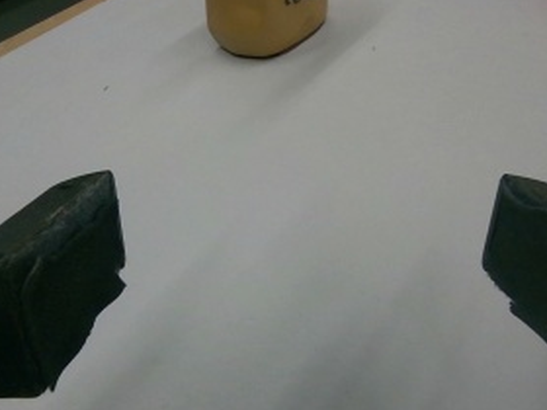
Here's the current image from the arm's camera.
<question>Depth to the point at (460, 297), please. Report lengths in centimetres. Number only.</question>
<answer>14.1</answer>
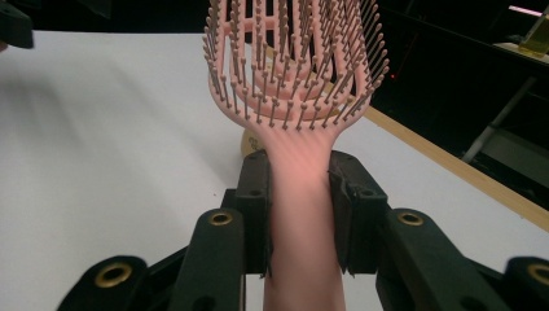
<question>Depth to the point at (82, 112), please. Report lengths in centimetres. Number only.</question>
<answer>29.4</answer>
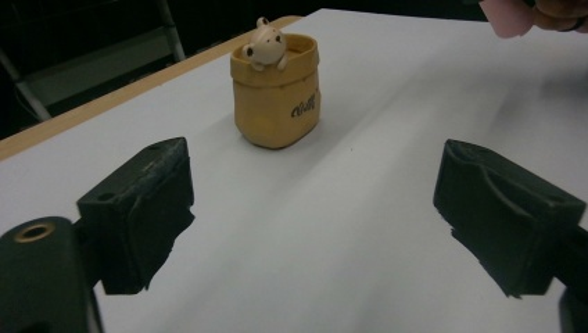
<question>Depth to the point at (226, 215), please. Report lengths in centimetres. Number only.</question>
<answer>21.9</answer>
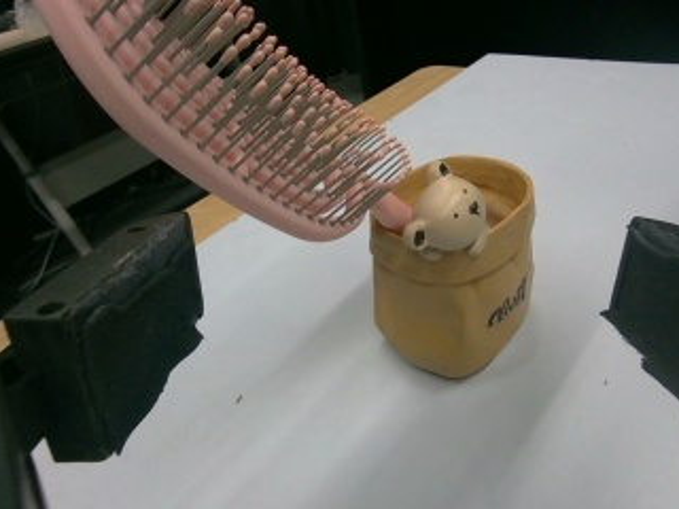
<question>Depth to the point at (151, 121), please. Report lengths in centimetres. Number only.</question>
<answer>10.4</answer>
